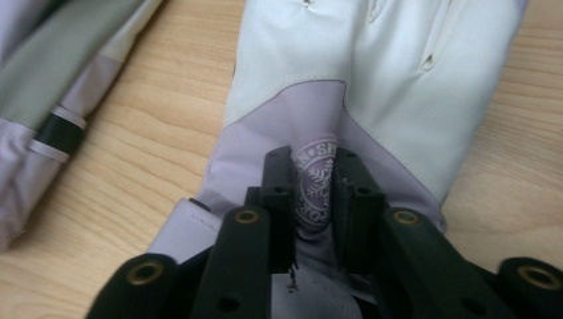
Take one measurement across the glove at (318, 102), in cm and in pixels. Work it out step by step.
Physical size ≈ 8.9 cm
Edge pixels: (235, 72), (463, 156)
Apparent size = √((463 - 235)² + (156 - 72)²) = 243 px
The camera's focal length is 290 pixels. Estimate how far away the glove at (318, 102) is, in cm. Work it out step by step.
Distance = focal length · physical size / apparent size = 290 · 8.9 / 243 = 10.6 cm
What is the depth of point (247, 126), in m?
0.11
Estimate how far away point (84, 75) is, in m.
0.15
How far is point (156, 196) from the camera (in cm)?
14.6
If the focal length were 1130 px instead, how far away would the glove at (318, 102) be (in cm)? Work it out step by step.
Distance = focal length · physical size / apparent size = 1130 · 8.9 / 243 = 41.4 cm
